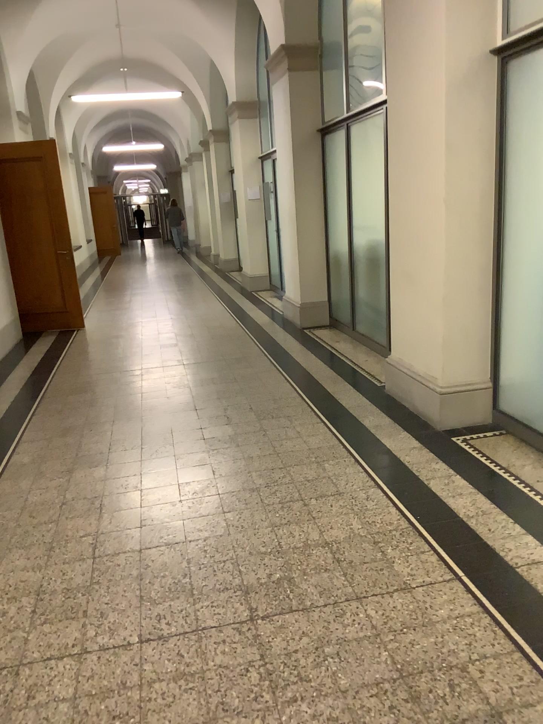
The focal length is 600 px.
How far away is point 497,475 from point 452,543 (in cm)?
72

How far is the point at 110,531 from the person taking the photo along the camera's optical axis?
9.30ft

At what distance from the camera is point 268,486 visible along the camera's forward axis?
10.5ft

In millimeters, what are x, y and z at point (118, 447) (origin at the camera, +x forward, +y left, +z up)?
(3857, 985, -557)

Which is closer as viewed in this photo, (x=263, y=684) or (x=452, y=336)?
(x=263, y=684)

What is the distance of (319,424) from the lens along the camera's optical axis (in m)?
4.01

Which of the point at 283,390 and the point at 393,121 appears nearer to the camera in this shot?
the point at 393,121

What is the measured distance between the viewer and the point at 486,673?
6.15ft

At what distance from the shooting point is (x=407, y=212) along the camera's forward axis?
12.9 feet

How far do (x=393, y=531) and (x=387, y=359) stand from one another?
2.17 metres

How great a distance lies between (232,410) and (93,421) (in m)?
1.00

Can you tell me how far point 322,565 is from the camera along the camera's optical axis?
247cm

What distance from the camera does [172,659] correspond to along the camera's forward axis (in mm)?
2021

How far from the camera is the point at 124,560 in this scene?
2.60 metres

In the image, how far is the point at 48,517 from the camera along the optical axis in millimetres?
3018

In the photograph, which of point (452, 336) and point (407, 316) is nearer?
point (452, 336)

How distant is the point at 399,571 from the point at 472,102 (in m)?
2.58

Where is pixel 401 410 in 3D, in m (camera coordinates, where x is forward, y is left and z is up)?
(4.20, -0.90, -0.35)

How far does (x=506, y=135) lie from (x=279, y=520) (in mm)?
2512

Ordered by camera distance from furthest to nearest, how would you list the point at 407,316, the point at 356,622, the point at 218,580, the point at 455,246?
the point at 407,316, the point at 455,246, the point at 218,580, the point at 356,622

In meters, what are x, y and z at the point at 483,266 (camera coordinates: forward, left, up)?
(3.67, -1.29, 0.57)

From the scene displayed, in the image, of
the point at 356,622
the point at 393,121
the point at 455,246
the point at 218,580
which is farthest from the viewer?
the point at 393,121

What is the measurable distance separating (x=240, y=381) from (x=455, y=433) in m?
1.89
